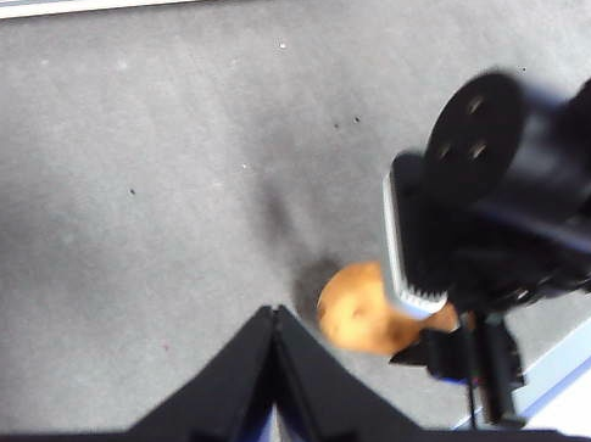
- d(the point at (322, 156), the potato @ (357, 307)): 0.154 meters.
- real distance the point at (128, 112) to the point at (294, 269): 0.172 meters.
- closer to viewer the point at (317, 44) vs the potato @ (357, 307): The potato @ (357, 307).
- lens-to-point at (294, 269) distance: 0.419 meters.
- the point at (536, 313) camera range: 0.504 meters.
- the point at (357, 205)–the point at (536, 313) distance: 0.191 meters.
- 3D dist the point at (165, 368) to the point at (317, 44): 0.322 meters.
